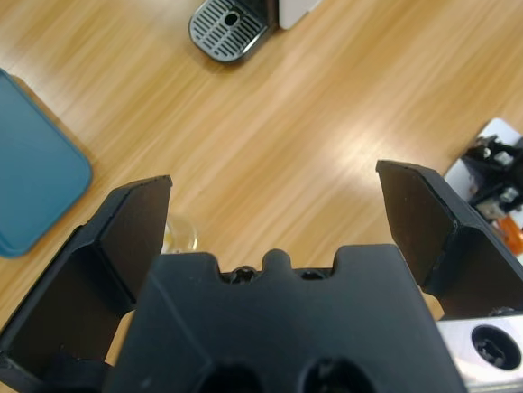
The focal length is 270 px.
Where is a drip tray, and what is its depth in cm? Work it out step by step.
Pixel: (224, 31)
Endpoints: (197, 9), (250, 50)
Span in pixels = sqrt((250 - 197)**2 + (50 - 9)**2) = 67 px
Physical span ~ 8.5 cm
Distance = focal length * physical span / span in pixels = 270 * 8.5 / 67 = 34.3 cm
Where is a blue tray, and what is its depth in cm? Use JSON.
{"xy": [38, 173], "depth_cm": 34.7}
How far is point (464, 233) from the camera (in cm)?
7.3
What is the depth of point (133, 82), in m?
0.35
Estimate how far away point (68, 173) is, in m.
0.34
